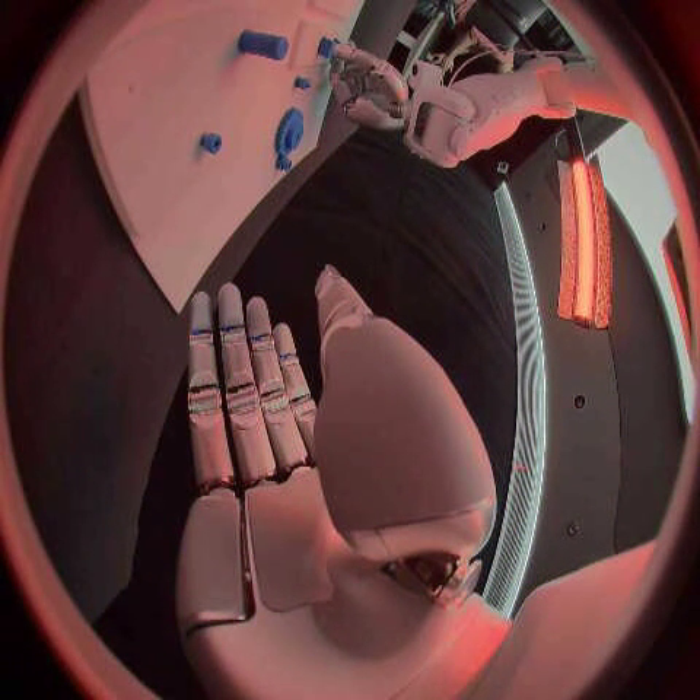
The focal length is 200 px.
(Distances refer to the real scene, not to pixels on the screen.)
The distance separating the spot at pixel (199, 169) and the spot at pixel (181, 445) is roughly 31cm.
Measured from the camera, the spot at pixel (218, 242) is 21cm away.
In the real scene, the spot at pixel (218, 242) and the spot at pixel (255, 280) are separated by 13cm, point to point.
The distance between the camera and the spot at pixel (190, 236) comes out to 15cm.
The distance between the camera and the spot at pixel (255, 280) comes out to 34cm.
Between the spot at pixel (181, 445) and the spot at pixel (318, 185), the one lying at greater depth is the spot at pixel (318, 185).
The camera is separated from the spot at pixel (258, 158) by 20cm.
